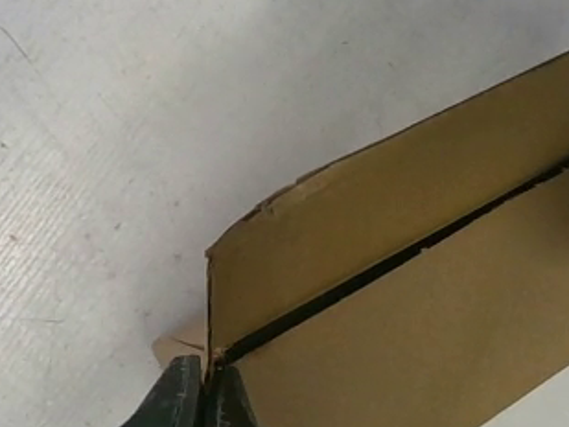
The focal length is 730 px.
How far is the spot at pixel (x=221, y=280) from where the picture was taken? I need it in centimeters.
14.2
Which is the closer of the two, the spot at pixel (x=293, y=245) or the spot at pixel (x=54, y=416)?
spot at pixel (x=293, y=245)
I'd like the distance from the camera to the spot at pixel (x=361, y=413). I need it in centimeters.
17.5
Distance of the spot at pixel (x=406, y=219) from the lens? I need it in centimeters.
17.1
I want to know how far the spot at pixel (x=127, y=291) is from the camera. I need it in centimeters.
26.3
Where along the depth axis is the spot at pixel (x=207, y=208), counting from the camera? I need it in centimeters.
27.4
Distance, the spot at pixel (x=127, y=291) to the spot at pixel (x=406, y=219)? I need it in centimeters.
12.9
